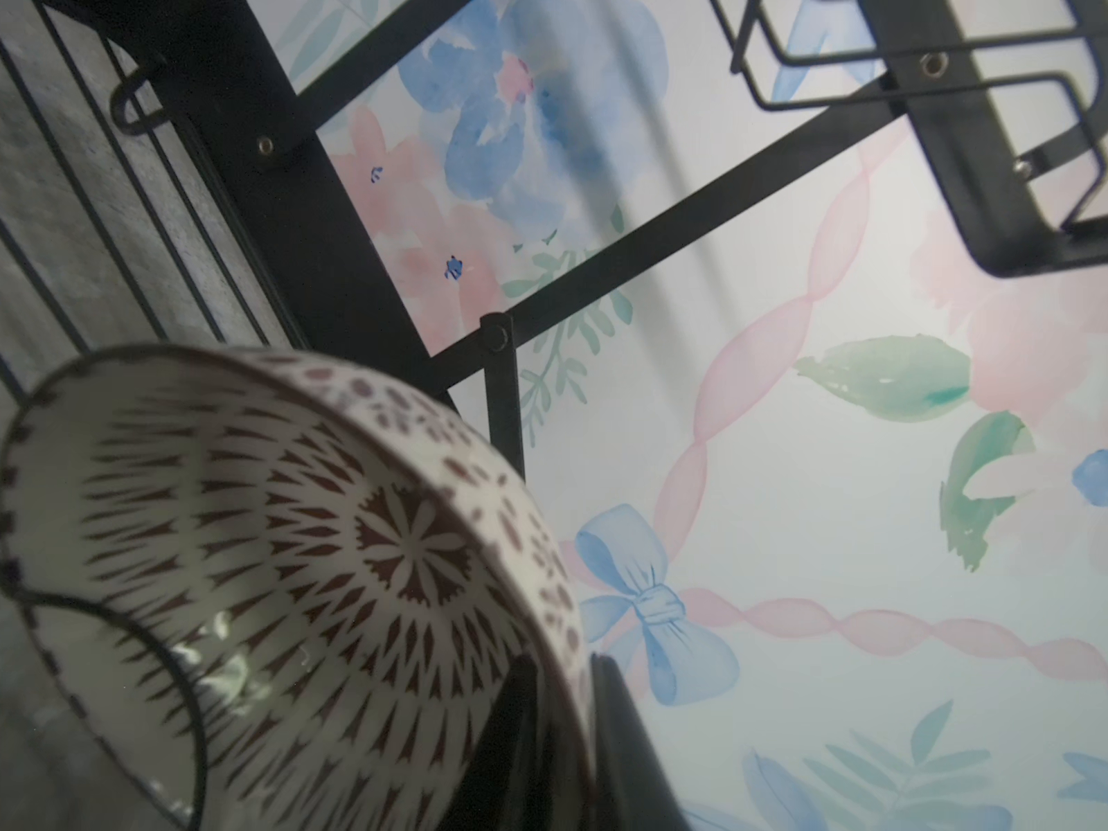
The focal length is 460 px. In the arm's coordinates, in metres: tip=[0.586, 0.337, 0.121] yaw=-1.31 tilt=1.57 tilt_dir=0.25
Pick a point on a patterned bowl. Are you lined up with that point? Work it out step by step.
Patterned bowl: at (163, 509)
Going straight down, the gripper lands at: (284, 794)
Gap right in the picture ≈ -0.064 m
Gap up in the picture ≈ 0.022 m
Picture right, in the arm's axes = (cos(yaw), sin(yaw)) = (cos(-1.31), sin(-1.31)) = (0.258, -0.966)
Picture up, in the arm's axes = (-sin(yaw), cos(yaw)) = (0.966, 0.258)
Move = gap right × picture right + gap up × picture up = -0.064 × (0.258, -0.966) + 0.022 × (0.966, 0.258) = (0.005, 0.067) m
Target = tip + move = (0.586, 0.337) + (0.005, 0.067) = (0.591, 0.404) m
Distance to move = √(0.005² + 0.067²) = 0.067 m
Lined up (within 0.02 m)? 0.067 ≥ 0.02, so no
